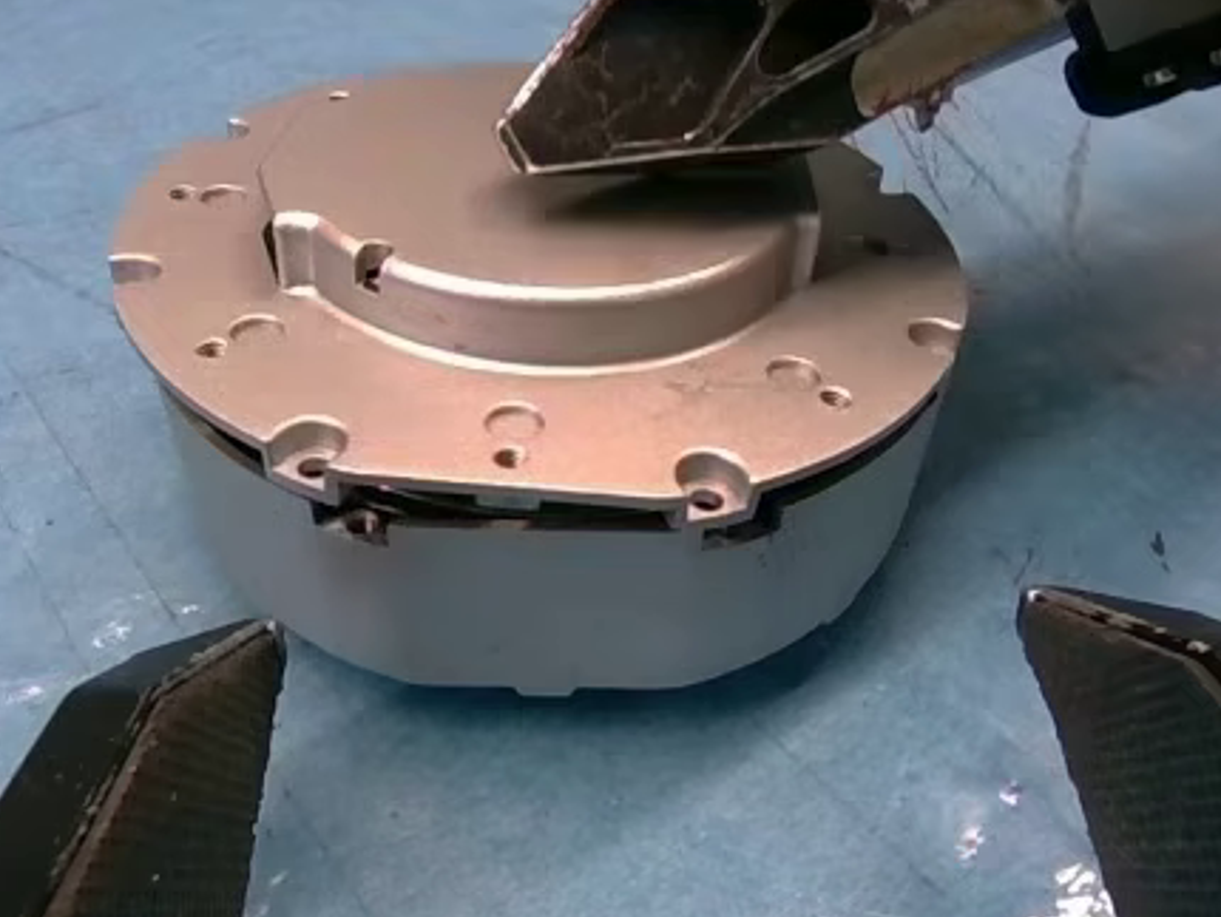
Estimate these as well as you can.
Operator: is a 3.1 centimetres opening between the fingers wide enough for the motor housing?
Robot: No
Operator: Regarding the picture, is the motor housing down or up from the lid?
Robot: Down
